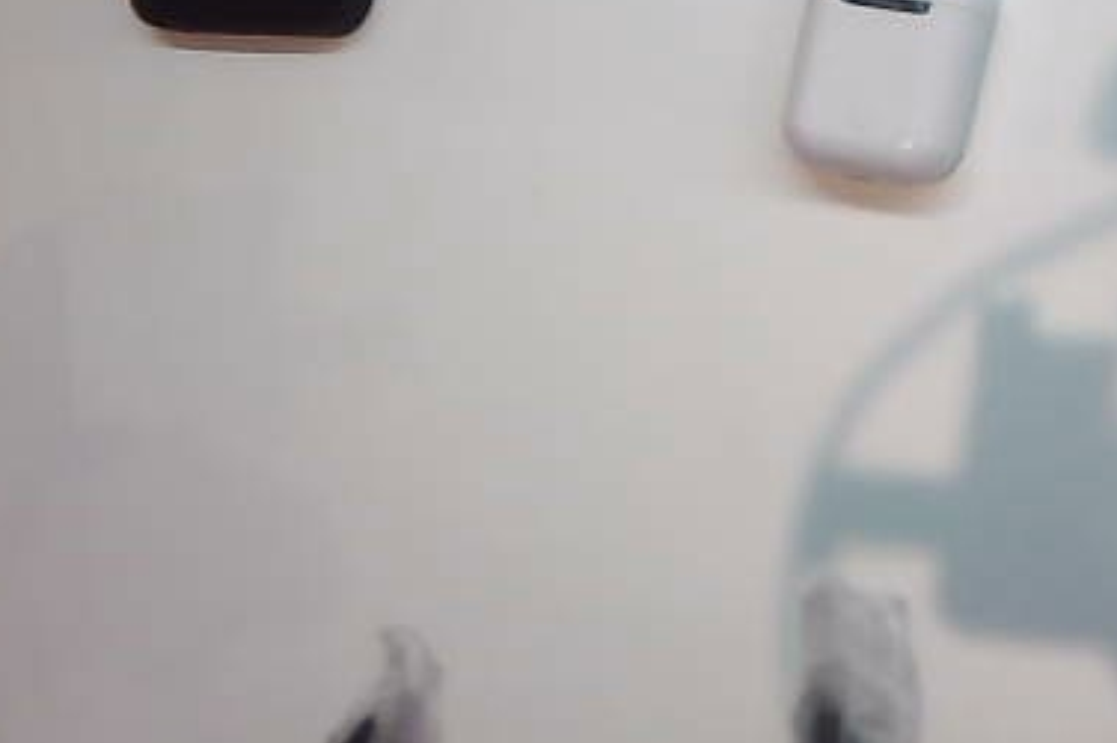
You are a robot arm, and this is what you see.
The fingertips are 22.4 cm off the table.
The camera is 31.5 cm above the table.
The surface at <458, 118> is 0.0 cm above the table.
